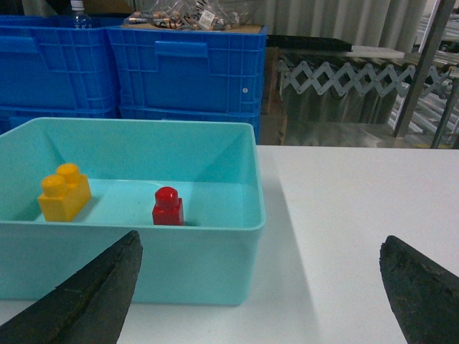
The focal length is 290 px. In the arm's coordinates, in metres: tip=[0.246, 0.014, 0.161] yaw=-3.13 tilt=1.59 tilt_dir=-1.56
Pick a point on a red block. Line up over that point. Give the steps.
Red block: pixel (167, 208)
Spot straight below the gripper: below the picture
Gap right in the picture: about -0.082 m
Gap up in the picture: about 0.185 m
Picture right, in the arm's axes = (cos(yaw), sin(yaw)) = (cos(-3.13), sin(-3.13)) = (-1.000, -0.012)
Picture up, in the arm's axes = (-sin(yaw), cos(yaw)) = (0.012, -1.000)
Move = gap right * picture right + gap up * picture up = -0.082 * (-1.000, -0.012) + 0.185 * (0.012, -1.000) = (0.084, -0.184) m
New position = tip + move = (0.246, 0.014) + (0.084, -0.184) = (0.330, -0.170) m
Distance to move = sqrt(0.084^2 + (-0.184)^2) = 0.202 m
Lined up already (within 0.02 m)? 0.202 >= 0.02, so no
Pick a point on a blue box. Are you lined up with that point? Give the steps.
Blue box: pixel (179, 265)
Spot straight below the gripper: below the picture
Gap right in the picture: about -0.051 m
Gap up in the picture: about 0.090 m
Picture right, in the arm's axes = (cos(yaw), sin(yaw)) = (cos(-3.13), sin(-3.13)) = (-1.000, -0.012)
Picture up, in the arm's axes = (-sin(yaw), cos(yaw)) = (0.012, -1.000)
Move = gap right * picture right + gap up * picture up = -0.051 * (-1.000, -0.012) + 0.090 * (0.012, -1.000) = (0.052, -0.089) m
New position = tip + move = (0.246, 0.014) + (0.052, -0.089) = (0.298, -0.075) m
Distance to move = sqrt(0.052^2 + (-0.089)^2) = 0.103 m
Lined up (within 0.02 m)? 0.103 >= 0.02, so no
